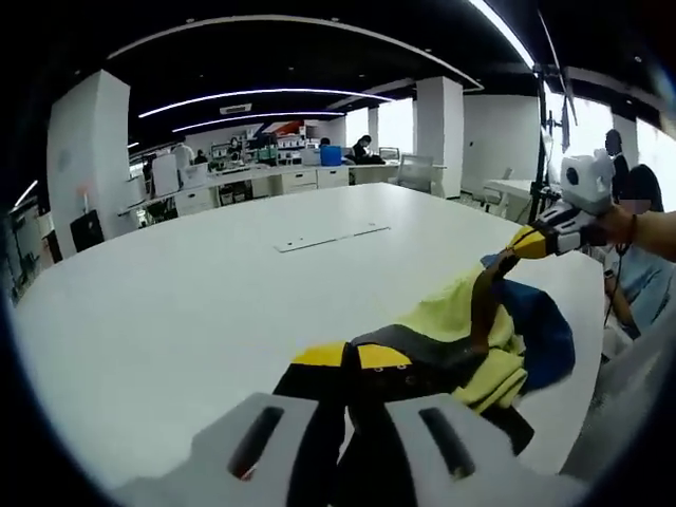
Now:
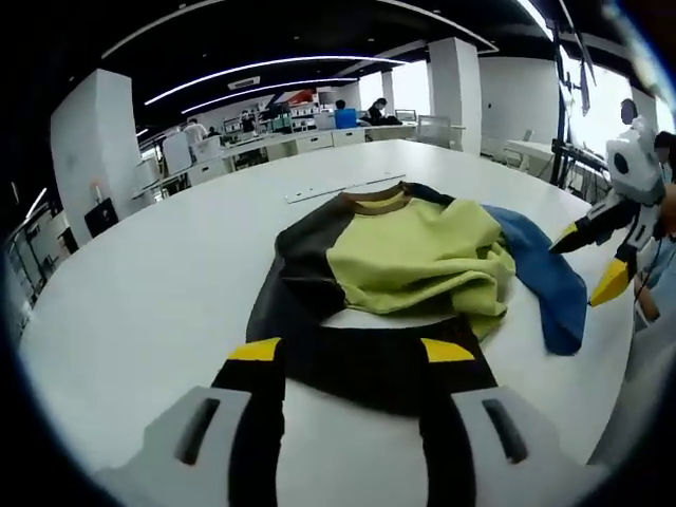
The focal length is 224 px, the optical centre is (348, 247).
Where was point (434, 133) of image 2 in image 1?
[416, 173]
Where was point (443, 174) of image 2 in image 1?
[425, 225]
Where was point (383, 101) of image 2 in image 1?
[368, 139]
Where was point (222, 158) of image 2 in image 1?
[208, 187]
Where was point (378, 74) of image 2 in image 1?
[365, 110]
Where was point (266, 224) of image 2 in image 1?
[259, 274]
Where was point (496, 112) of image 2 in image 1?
[478, 150]
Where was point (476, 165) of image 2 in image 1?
[457, 213]
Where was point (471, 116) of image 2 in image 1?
[453, 155]
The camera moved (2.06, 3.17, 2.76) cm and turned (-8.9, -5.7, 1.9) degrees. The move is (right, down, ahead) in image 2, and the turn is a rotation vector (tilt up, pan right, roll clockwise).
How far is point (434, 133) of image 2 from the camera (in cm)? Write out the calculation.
Match in image 1: (416, 173)
Lens distortion: too large to triangulate
Estimated depth ≈ 245.7 cm
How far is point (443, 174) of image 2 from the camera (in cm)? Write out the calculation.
Match in image 1: (425, 225)
Lens distortion: too large to triangulate
Estimated depth ≈ 51.6 cm
